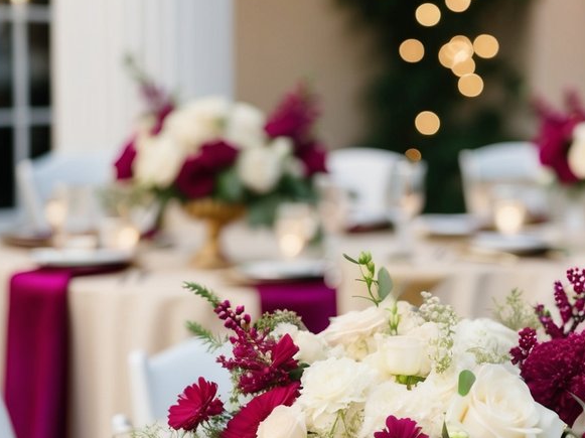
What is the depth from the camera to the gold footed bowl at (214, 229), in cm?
390.6
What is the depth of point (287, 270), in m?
3.74
